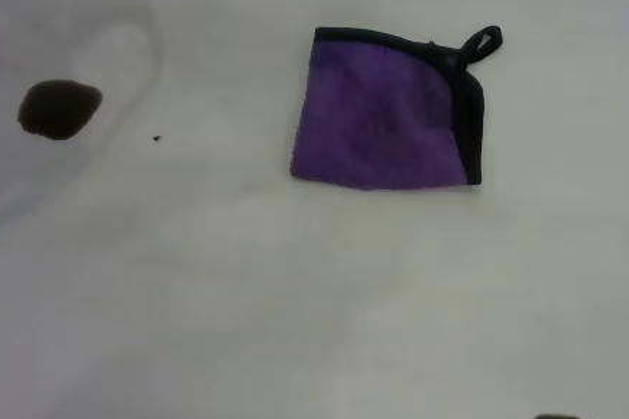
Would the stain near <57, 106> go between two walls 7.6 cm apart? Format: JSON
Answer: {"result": true}
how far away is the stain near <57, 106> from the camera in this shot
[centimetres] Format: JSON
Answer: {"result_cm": 58.1}
